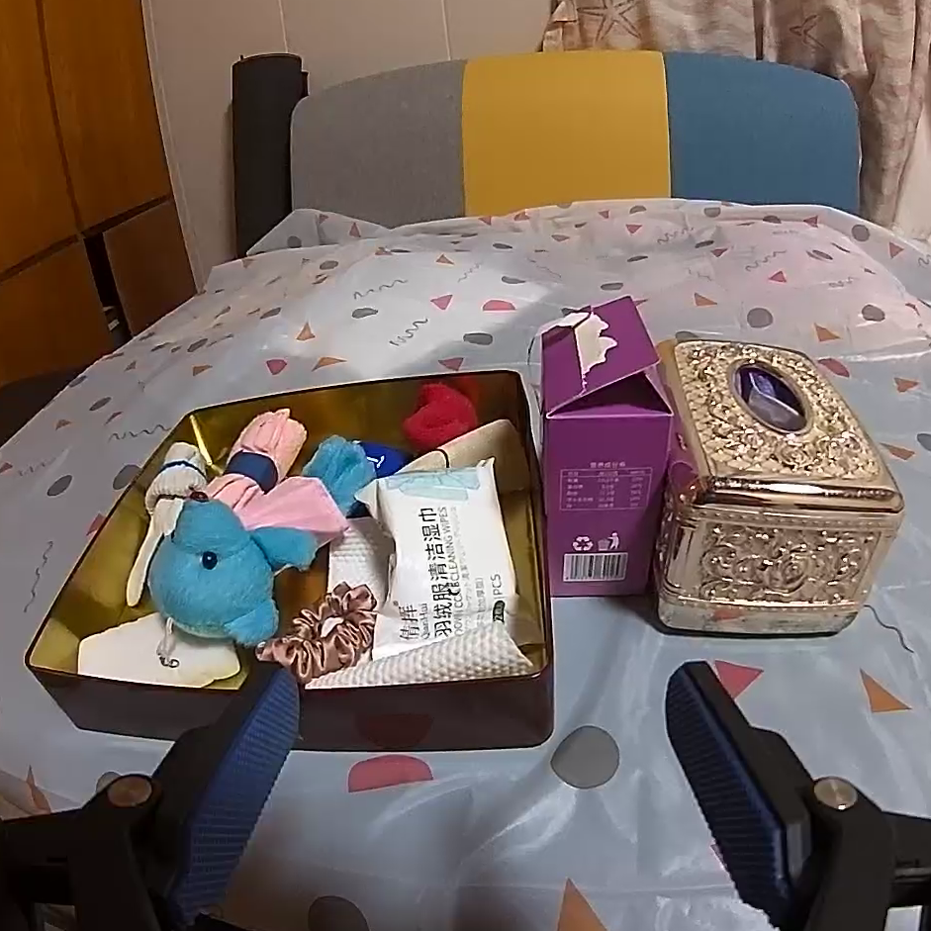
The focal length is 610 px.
Moving straight at a fixed speed, which of the red plush or the brown scrunchie would take the camera fewer seconds to touch? The brown scrunchie
Starting from the middle of the photo, should the arm slide right or left to touch the brown scrunchie? Left
In a nearest-first ordering of the red plush and the brown scrunchie by distance from the camera, would placing the brown scrunchie second be correct or wrong? Wrong
To blur out the brown scrunchie for privacy, which half of the image should I blur, left or right? Left
